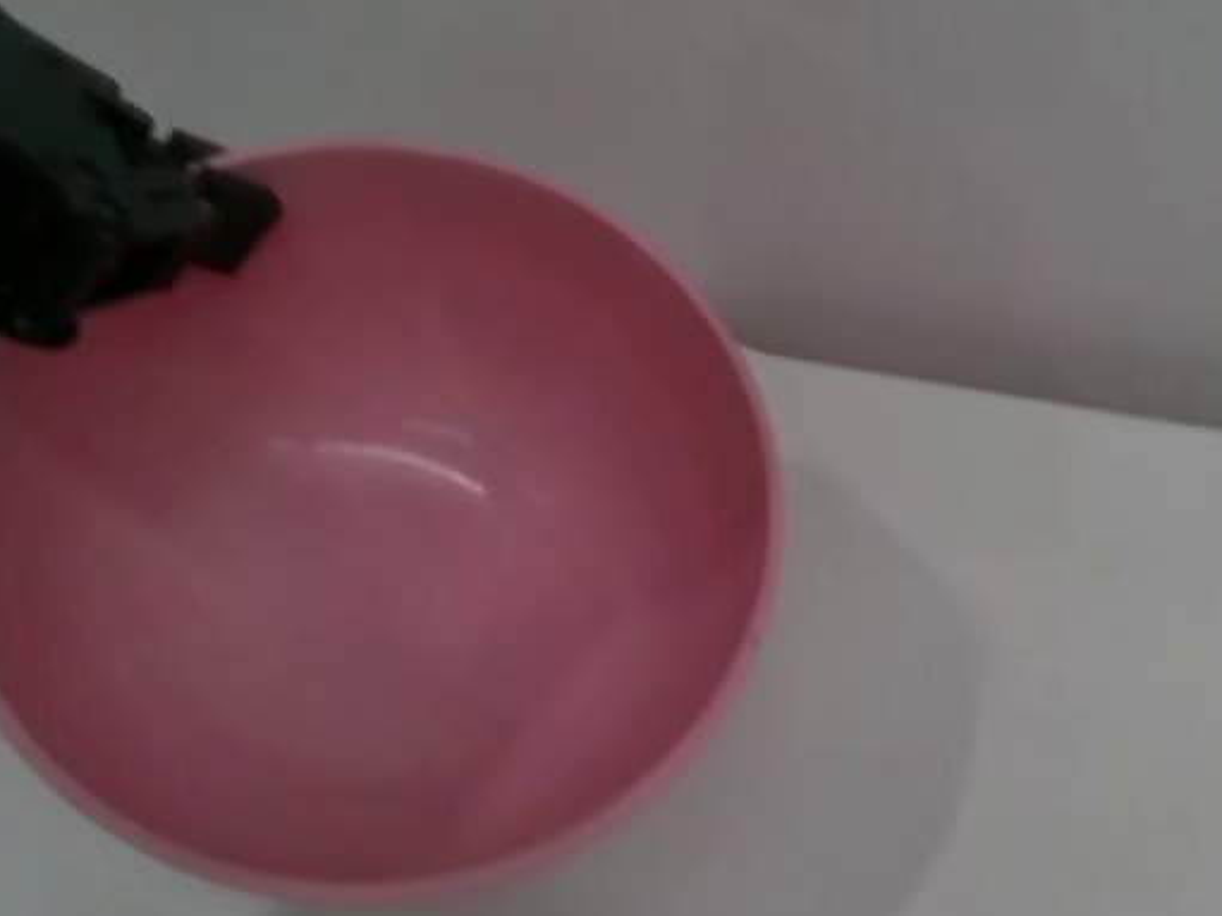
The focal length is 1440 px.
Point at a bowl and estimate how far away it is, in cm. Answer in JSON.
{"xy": [362, 541], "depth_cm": 35.3}
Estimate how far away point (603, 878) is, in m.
0.365
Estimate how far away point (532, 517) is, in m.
0.362
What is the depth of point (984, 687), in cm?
39.6
